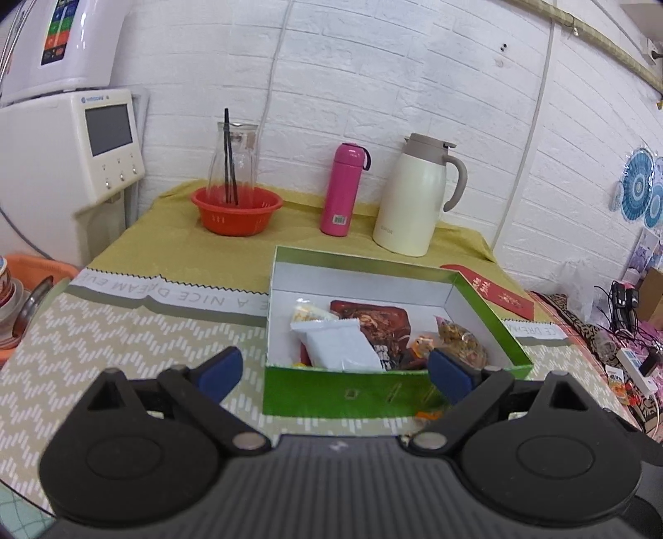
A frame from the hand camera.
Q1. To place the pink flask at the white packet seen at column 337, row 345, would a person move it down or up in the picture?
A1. down

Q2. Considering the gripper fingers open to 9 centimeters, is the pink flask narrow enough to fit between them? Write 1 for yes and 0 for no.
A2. 1

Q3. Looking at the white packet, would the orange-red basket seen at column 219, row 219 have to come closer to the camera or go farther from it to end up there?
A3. closer

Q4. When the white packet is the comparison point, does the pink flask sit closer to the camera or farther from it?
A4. farther

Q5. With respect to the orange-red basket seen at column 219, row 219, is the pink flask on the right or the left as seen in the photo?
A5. right

